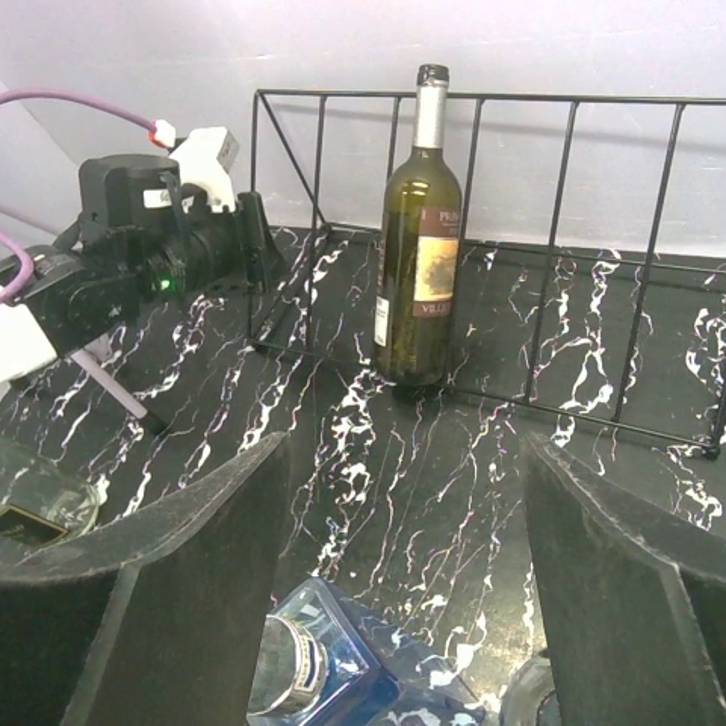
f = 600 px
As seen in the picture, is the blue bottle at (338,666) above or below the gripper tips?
below
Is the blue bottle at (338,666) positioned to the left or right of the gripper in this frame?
left
